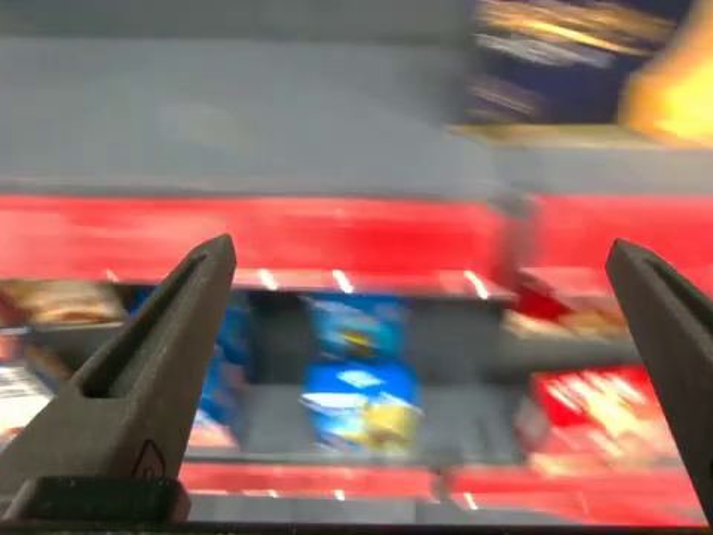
**Question:** Camera distance of the spot at column 531, row 437?
**Answer:** 51.9cm

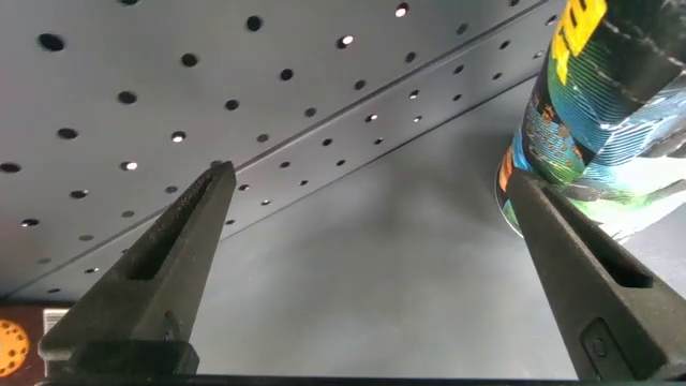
**Question:** Camera distance of the spot at column 274, row 194?
**Answer:** 20.4cm

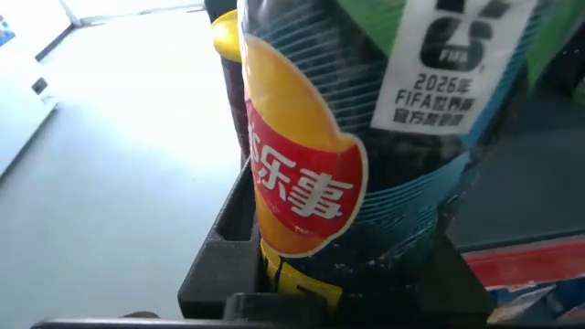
**Question:** Camera distance of the spot at column 505, row 151?
**Answer:** 35.2cm

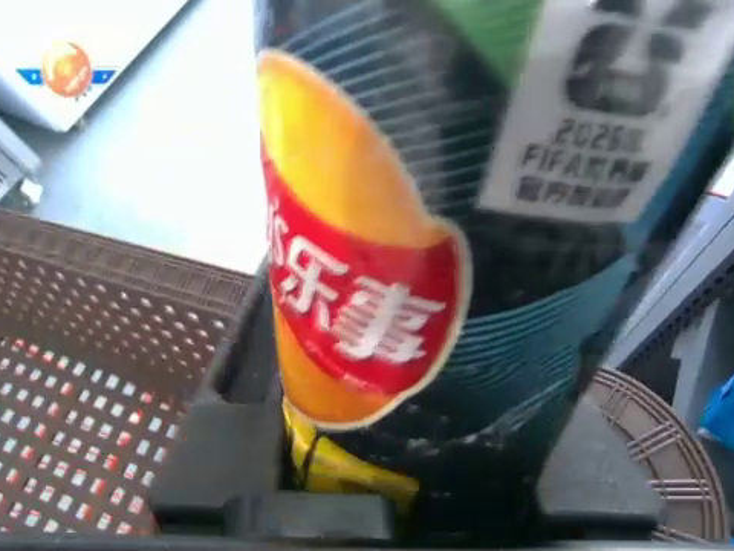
**Question:** Camera distance of the spot at column 61, row 380?
**Answer:** 23.8cm

